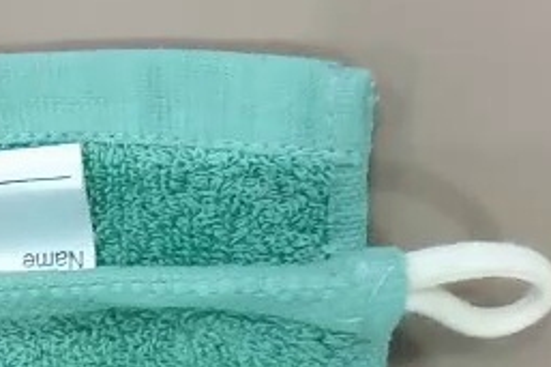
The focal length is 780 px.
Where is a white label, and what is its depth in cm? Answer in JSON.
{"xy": [11, 204], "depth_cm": 13.8}
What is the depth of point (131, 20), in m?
0.13
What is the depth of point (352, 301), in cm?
12.9
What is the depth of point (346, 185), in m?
0.13
